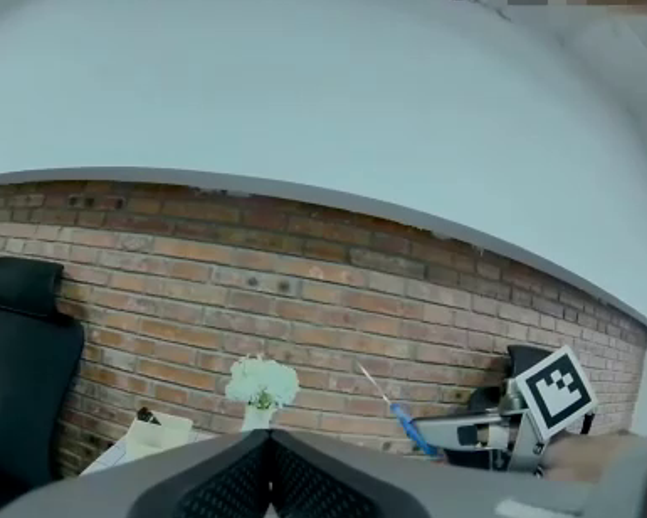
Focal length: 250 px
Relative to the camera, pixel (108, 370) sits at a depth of fifty-two centimetres.
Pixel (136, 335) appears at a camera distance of fifty-six centimetres.
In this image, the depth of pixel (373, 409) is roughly sixty-five centimetres.
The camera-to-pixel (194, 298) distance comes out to sixty-one centimetres.
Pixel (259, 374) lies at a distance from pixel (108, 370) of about fifty-three centimetres.
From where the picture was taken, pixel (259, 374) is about forty-one centimetres away.
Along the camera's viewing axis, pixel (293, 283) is sixty-seven centimetres out.
